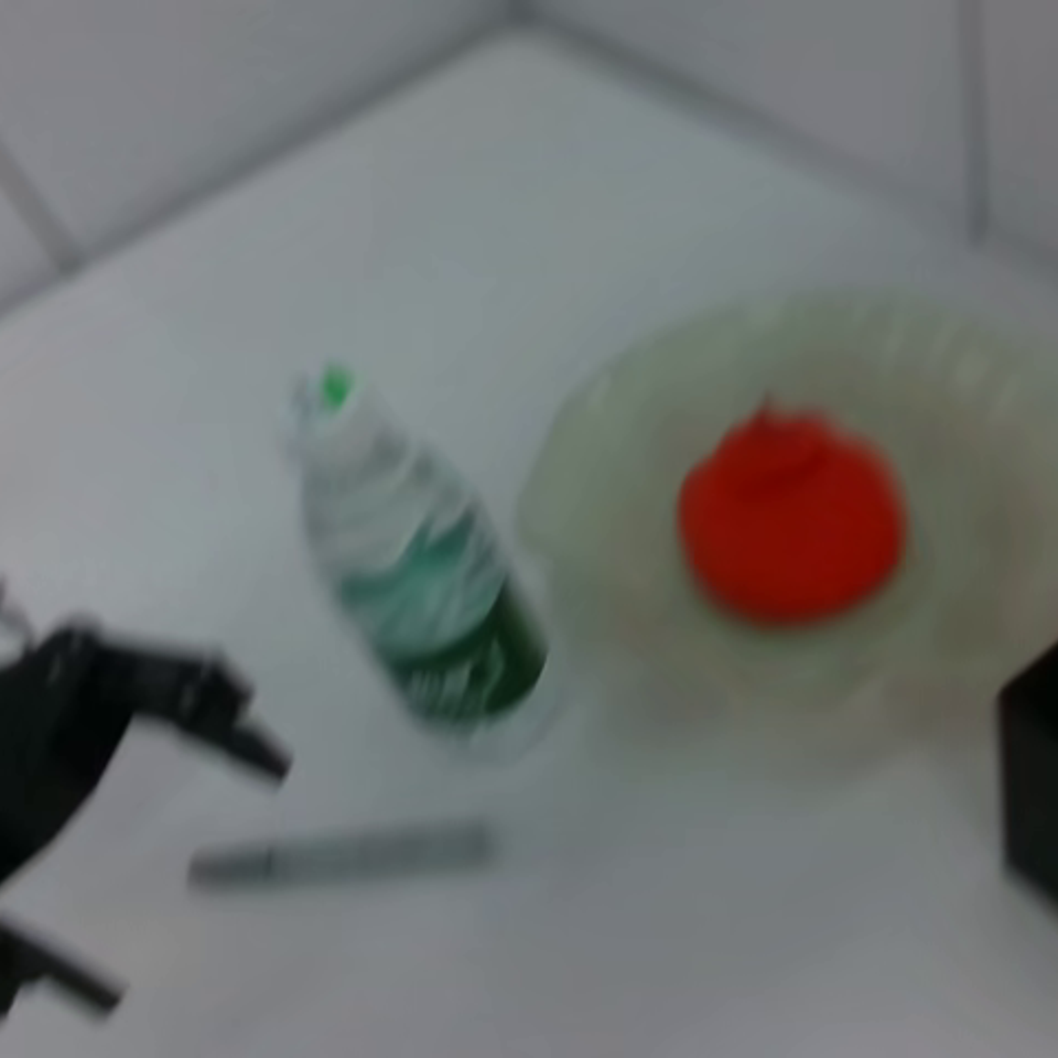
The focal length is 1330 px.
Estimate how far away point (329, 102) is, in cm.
85.0
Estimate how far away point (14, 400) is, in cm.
73.0
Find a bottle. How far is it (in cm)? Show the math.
Position in the image: (411, 560)
Opposite edges: (344, 611), (486, 518)
Apparent span = sqrt((486 - 344)^2 + (611 - 518)^2) = 170 px
Physical span: about 5.5 cm
Depth = focal length * physical span / apparent span = 1330 * 5.5 / 170 = 43.0 cm
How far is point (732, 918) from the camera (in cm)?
44.8
